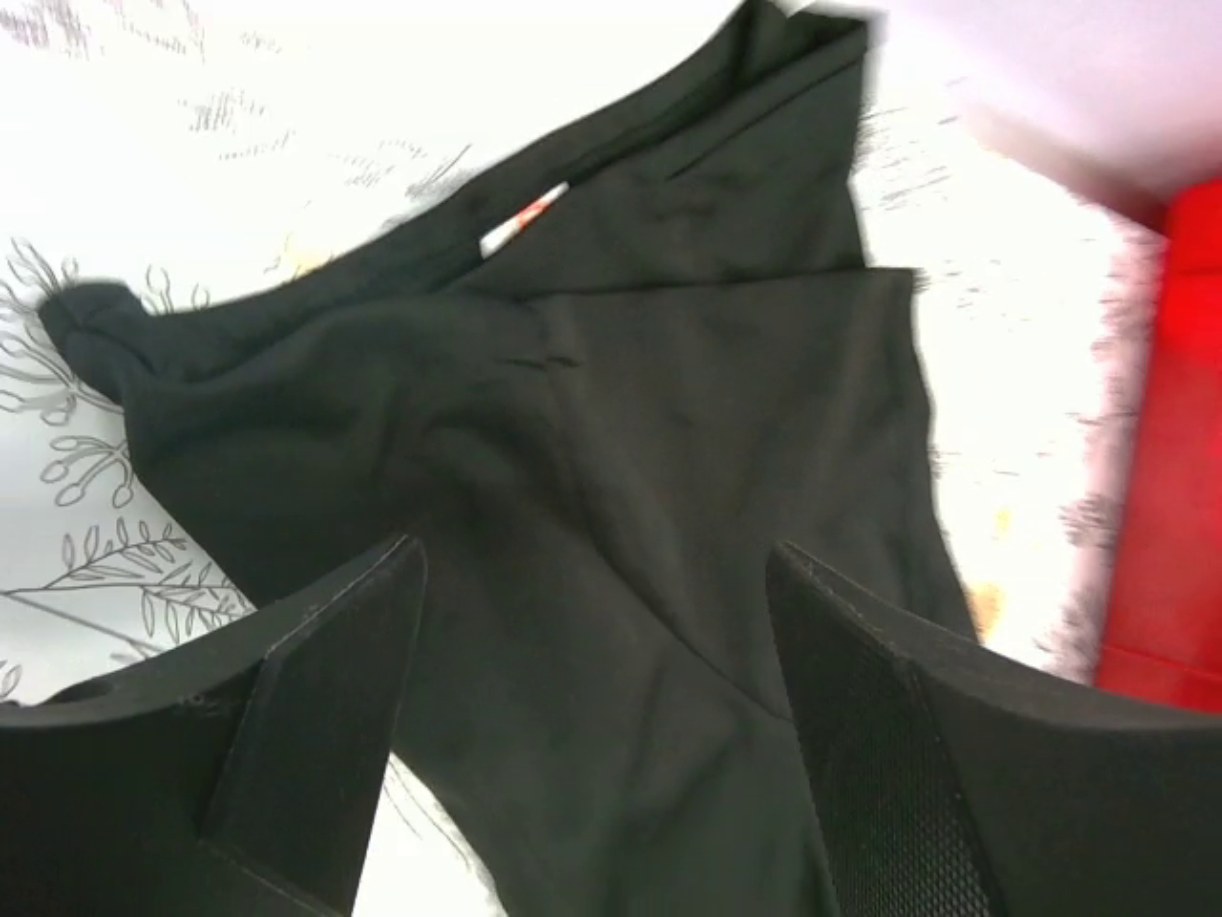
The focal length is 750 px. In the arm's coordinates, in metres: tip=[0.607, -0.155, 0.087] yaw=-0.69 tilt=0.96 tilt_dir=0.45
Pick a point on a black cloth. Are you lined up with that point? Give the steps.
Black cloth: at (669, 386)
Going straight down, the gripper lands at: (482, 525)
Offset right in the image ≈ 0.058 m
Offset up in the image ≈ 0.038 m
Image right, in the arm's axes = (cos(yaw), sin(yaw)) = (cos(-0.69), sin(-0.69)) = (0.771, -0.637)
Image up, in the arm's axes = (-sin(yaw), cos(yaw)) = (0.637, 0.771)
Move = offset right * image right + offset up * image up = 0.058 * (0.771, -0.637) + 0.038 * (0.637, 0.771) = (0.069, -0.008) m
New position = tip + move = (0.607, -0.155) + (0.069, -0.008) = (0.676, -0.163) m
Distance to move = sqrt(0.069^2 + (-0.008)^2) = 0.069 m
Lined up (within 0.02 m)? 0.069 >= 0.02, so no
